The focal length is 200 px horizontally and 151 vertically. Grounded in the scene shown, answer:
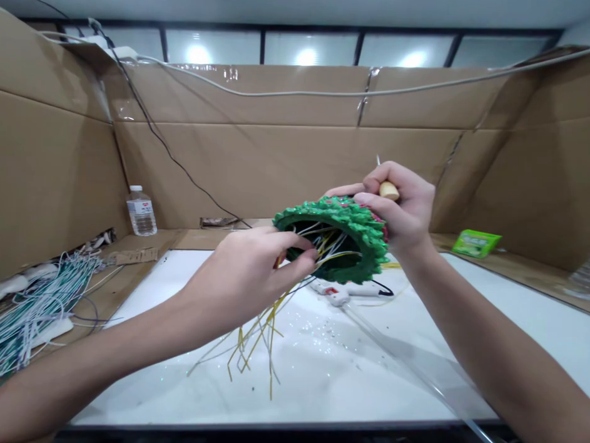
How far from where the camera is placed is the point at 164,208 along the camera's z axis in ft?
1.984

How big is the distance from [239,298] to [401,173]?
7.23 inches

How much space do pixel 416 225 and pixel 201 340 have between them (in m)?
0.189

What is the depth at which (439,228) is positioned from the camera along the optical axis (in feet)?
2.828

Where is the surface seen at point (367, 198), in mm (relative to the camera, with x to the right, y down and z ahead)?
(57, -26, 185)

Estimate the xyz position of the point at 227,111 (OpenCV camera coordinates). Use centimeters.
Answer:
(-19.0, -40.7, 53.1)

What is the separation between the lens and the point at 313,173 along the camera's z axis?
654 mm

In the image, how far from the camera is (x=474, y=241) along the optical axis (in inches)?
26.27

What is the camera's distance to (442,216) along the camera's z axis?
2.752 ft

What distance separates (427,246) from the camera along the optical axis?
8.61 inches

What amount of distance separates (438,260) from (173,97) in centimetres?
72.8

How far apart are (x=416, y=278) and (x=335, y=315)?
17.8cm

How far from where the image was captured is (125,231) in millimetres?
535

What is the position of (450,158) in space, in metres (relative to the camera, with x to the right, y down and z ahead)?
(0.461, -0.256, 0.748)

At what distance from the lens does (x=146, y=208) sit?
0.529 meters

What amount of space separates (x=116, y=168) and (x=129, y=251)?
0.344m

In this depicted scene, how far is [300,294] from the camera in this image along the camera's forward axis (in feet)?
1.279
